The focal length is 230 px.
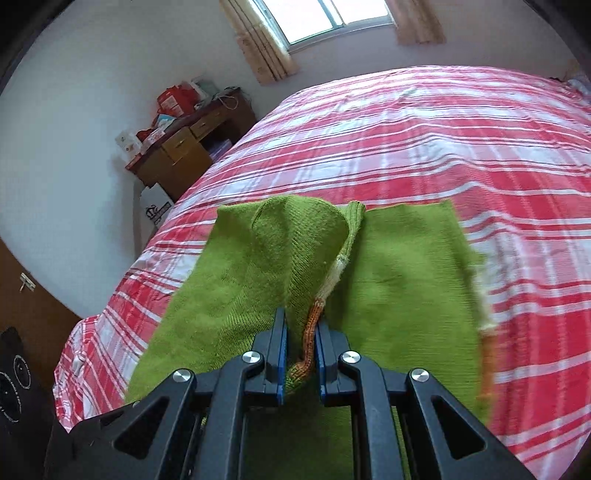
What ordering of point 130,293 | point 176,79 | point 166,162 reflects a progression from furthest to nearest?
point 176,79, point 166,162, point 130,293

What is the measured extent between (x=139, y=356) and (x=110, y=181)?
1.831 metres

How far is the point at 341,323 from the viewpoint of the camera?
142mm

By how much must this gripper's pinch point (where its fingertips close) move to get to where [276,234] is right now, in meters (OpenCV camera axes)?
(-0.014, -0.048, 0.011)

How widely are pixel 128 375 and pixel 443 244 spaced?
36.1cm

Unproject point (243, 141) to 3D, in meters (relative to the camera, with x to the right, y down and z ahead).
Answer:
(-0.161, -0.339, 0.620)

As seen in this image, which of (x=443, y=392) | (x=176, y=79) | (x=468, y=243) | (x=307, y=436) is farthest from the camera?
(x=176, y=79)

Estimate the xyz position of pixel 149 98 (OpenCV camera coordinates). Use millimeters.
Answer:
(-1407, -1478, 1433)

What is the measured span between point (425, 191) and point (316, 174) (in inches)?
6.05

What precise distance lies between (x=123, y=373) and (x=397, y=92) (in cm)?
78.2

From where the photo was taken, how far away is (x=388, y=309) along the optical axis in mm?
134

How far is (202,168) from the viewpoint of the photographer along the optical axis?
1.502m

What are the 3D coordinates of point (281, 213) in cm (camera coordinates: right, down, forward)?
(-1.0, -2.6, 14.6)

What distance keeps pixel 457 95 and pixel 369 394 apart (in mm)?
595

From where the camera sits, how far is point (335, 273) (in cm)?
12.4

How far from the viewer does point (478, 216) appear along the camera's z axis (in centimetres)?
14.6

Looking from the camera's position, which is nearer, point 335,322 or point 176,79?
point 335,322

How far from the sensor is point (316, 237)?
0.407 ft

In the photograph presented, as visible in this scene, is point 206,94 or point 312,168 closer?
point 312,168

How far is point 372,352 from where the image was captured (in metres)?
0.121

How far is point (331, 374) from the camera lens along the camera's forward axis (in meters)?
0.072

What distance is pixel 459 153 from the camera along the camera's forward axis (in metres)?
0.200

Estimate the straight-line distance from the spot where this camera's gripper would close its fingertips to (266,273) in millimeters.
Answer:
32

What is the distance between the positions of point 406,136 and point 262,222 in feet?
0.883

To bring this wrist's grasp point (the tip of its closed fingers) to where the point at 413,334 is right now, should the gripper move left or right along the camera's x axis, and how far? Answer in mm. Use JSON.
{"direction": "right", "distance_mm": 68}

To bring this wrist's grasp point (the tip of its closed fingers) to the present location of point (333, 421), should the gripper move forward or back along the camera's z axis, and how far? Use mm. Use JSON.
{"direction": "back", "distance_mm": 33}
